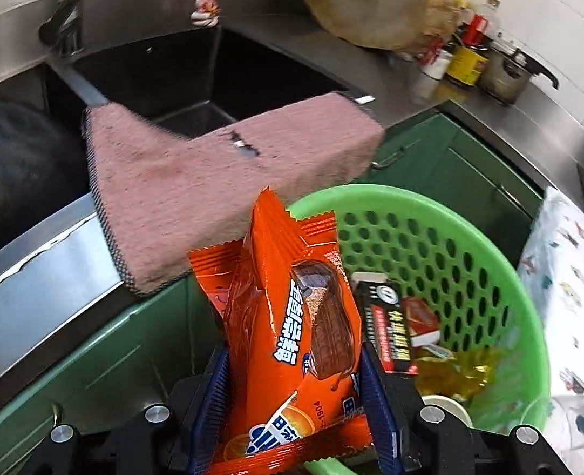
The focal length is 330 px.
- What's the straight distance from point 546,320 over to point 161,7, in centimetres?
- 80.8 cm
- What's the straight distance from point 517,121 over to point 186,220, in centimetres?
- 98.3 cm
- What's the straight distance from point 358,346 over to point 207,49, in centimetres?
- 67.5 cm
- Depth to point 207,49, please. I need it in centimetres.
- 59.2 cm
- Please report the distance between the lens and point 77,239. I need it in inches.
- 8.4 in
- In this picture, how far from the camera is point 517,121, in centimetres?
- 78.3 cm
